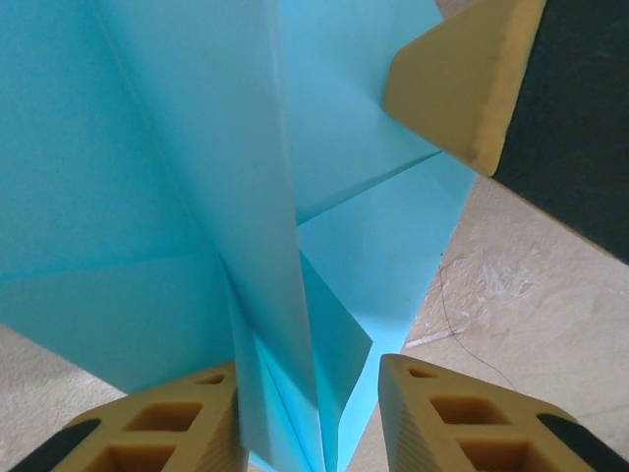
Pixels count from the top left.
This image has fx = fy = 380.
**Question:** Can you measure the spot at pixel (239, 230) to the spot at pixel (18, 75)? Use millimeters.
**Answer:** approx. 56 mm

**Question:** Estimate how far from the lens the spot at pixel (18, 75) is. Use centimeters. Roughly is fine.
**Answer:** approx. 8 cm

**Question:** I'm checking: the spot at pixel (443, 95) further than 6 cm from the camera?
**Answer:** yes

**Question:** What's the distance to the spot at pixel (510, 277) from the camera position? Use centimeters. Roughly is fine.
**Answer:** approx. 14 cm

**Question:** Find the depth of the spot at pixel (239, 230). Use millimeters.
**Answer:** approx. 91 mm

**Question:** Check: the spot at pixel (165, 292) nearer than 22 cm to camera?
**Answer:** yes

